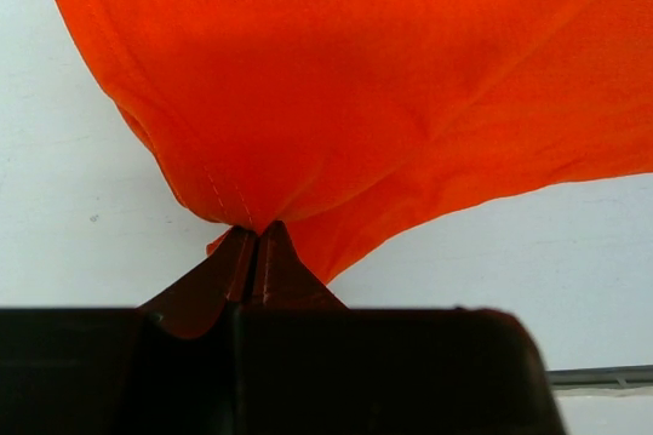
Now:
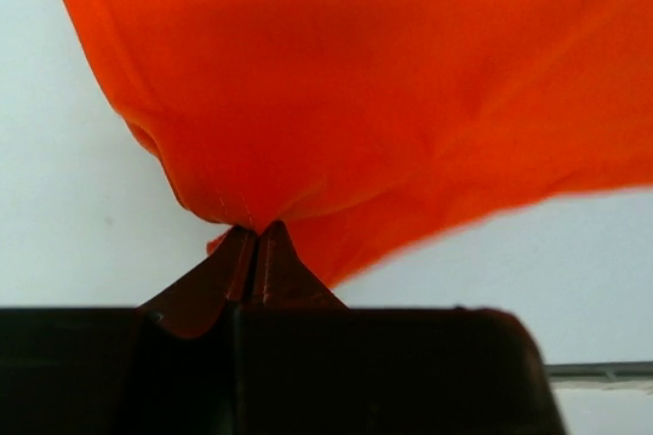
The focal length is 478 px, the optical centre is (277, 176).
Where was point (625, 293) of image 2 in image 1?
[631, 290]
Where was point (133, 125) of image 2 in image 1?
[125, 112]
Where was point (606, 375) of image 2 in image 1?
[617, 381]
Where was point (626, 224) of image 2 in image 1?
[627, 214]
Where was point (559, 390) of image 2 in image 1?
[566, 397]
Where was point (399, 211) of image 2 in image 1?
[395, 203]
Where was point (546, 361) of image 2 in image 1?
[549, 365]
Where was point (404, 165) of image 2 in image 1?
[398, 153]
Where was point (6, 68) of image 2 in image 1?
out of view
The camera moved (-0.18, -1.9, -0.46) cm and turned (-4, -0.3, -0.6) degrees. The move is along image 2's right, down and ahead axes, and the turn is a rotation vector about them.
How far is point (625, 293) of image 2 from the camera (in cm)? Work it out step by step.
In image 1: (631, 290)
Lens distortion: small
Corrected for the turn = (631, 290) rotated by (4, 0.3, 0.6) degrees = (629, 259)
Shift in y = 259 - 293 = -34 px
Pixels from centre = 259 - 176 = 83 px
Depth = (focal length × move down - pixels from centre × move ahead) / shift = (478 × (-1.9) - 83 × (-0.46)) / (-34) = (-908.2 - (-38.18)) / (-34) = -870.02 / (-34) = 25.6 cm
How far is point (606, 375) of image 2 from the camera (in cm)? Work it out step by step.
In image 1: (617, 381)
Lens distortion: small
Corrected for the turn = (617, 381) rotated by (4, 0.3, 0.6) degrees = (610, 347)
Shift in y = 347 - 375 = -28 px
Pixels from centre = 347 - 176 = 171 px
Depth = (focal length × move down - pixels from centre × move ahead) / shift = (478 × (-1.9) - 171 × (-0.46)) / (-28) = (-908.2 - (-78.66)) / (-28) = -829.54 / (-28) = 29.6 cm
